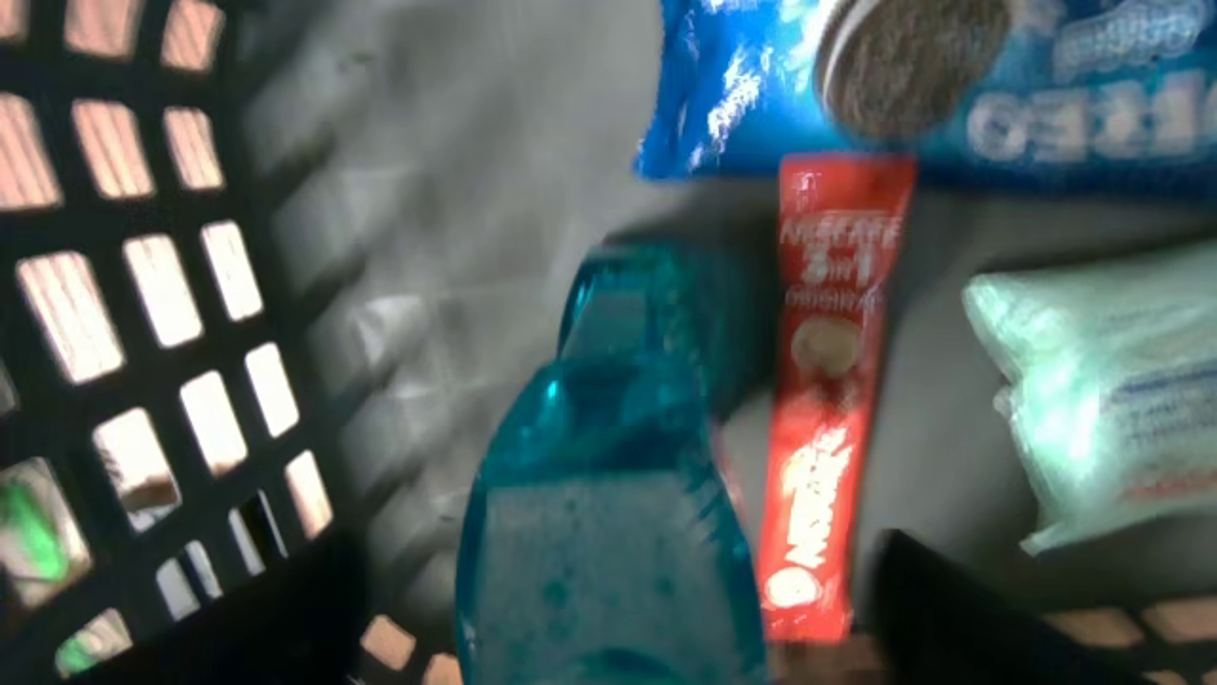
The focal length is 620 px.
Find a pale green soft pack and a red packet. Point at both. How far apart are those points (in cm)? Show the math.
Pale green soft pack: pixel (1096, 332), depth ≈ 16.7 cm
Red packet: pixel (843, 191), depth ≈ 15.6 cm
Offset across the image ≈ 8.2 cm
Depth offset = 16.7 − 15.6 = 1.1 cm
Distance = √(offset across the image² + depth offset²) = √(8.2² + 1.1²) = 8.3 cm
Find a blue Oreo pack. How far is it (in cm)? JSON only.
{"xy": [1084, 117], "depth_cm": 14.9}
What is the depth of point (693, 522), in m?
0.069
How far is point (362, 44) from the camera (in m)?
0.170
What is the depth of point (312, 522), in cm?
18.6
